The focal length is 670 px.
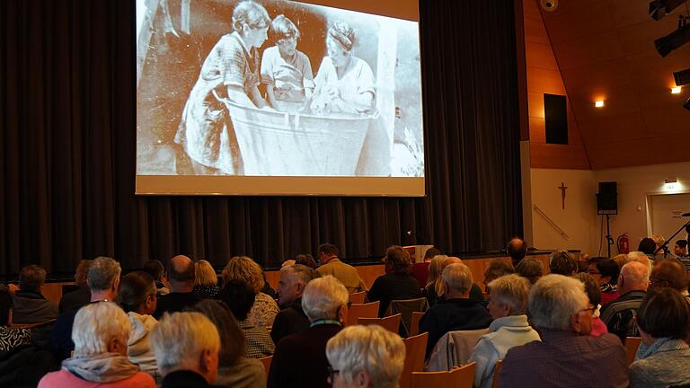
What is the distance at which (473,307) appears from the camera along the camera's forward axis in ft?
13.1

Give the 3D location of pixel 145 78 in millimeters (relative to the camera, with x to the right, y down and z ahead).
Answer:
(-2528, -1460, 8523)

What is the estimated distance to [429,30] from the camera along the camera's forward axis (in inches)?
464

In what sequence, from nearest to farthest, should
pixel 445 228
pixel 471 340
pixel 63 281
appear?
pixel 471 340
pixel 63 281
pixel 445 228

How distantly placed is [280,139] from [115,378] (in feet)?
23.6

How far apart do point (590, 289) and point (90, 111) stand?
22.4 feet

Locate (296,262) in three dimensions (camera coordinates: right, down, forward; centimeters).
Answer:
(-46, 66, 651)

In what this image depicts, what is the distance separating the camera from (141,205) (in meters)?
8.75

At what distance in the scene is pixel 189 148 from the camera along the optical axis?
28.5 ft

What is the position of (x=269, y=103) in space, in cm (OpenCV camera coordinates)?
(-105, -125, 932)

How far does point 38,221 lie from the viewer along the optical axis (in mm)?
8109

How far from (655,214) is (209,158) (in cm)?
905

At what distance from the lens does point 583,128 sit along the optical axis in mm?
13734

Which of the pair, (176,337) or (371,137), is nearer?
(176,337)

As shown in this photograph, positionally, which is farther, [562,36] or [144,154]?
[562,36]

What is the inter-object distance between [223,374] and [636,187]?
12529 mm

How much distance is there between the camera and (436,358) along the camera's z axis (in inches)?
145

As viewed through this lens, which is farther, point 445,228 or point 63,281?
point 445,228

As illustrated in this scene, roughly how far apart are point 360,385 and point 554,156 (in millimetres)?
12040

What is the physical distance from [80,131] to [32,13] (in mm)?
1529

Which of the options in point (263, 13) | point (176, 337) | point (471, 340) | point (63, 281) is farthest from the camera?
point (263, 13)

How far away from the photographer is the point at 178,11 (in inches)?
344

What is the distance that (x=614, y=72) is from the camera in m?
12.6
